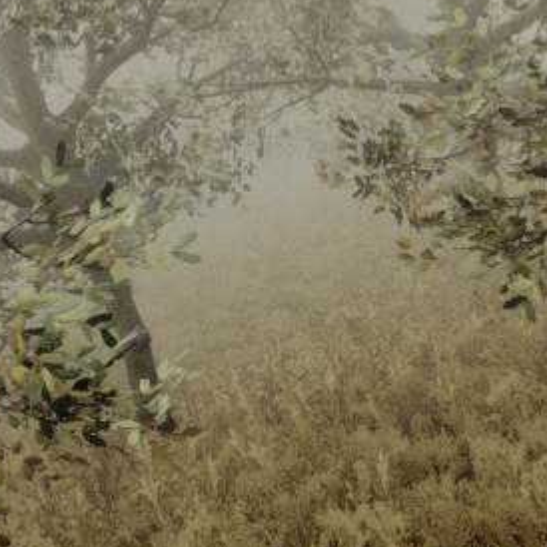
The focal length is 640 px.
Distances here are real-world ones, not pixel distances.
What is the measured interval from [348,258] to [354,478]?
9.86 meters

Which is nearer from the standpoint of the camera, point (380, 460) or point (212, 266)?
point (380, 460)

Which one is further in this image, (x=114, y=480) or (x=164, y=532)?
(x=114, y=480)

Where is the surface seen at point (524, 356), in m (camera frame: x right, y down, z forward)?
(2.59, 0.81, 6.84)

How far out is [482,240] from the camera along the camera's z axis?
5.42 m

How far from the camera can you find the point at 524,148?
5.27 metres

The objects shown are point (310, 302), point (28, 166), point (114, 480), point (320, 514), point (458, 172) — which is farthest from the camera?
point (310, 302)

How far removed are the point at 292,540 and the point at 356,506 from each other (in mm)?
585

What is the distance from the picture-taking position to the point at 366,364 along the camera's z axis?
7.76m

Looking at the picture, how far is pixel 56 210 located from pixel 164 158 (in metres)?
4.94

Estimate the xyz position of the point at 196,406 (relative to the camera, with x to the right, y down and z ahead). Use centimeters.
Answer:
(-96, 158, 816)

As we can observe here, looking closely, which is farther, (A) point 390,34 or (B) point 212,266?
(B) point 212,266

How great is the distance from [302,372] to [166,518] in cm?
269

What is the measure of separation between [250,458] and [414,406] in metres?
1.87

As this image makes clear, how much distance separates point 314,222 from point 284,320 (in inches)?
429

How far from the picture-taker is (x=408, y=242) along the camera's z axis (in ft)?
19.5

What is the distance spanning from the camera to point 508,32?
8.44 m

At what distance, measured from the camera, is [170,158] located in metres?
9.08

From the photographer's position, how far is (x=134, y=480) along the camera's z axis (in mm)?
7297

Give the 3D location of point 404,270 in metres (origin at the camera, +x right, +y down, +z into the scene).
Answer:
(2.40, -0.12, 11.88)

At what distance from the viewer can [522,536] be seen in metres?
5.01

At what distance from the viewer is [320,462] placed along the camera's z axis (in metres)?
6.59

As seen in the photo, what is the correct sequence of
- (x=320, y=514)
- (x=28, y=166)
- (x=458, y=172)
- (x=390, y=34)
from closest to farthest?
1. (x=320, y=514)
2. (x=458, y=172)
3. (x=28, y=166)
4. (x=390, y=34)
